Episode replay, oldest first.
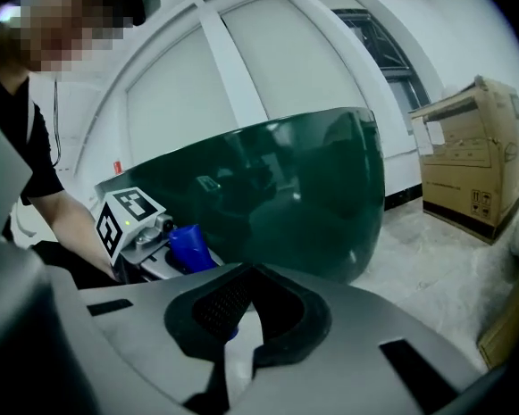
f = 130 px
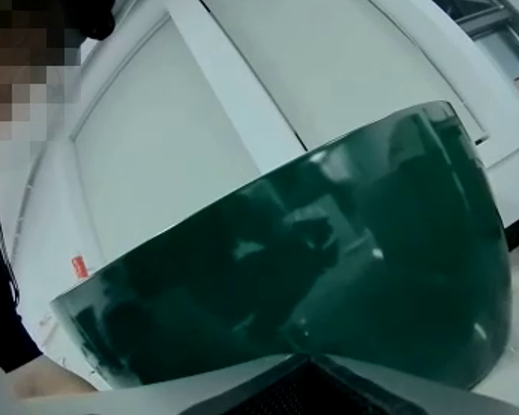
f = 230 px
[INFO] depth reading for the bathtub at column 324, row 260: 0.289 m
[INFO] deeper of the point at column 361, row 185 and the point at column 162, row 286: the point at column 162, row 286
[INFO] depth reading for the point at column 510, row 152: 0.605 m
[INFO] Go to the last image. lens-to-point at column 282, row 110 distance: 1.190 m
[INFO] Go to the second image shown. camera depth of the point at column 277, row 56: 1.225 m
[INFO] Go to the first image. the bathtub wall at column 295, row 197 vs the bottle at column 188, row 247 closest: the bottle
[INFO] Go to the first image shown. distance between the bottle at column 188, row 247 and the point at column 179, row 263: 0.032 m
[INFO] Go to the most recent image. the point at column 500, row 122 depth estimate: 0.612 m
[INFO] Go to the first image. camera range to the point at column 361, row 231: 0.329 m
